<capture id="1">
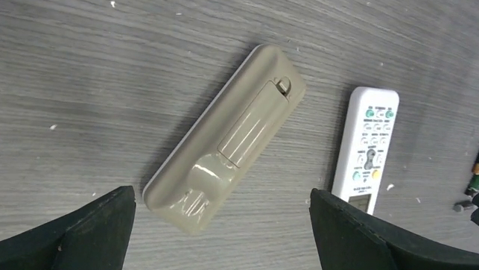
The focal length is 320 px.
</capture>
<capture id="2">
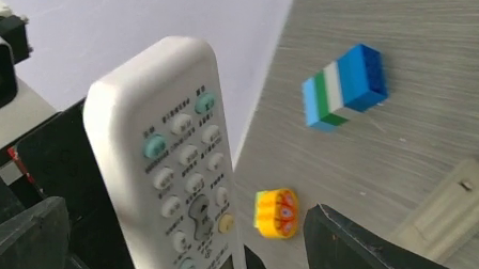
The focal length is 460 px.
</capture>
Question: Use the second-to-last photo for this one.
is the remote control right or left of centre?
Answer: right

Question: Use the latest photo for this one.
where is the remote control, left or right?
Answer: left

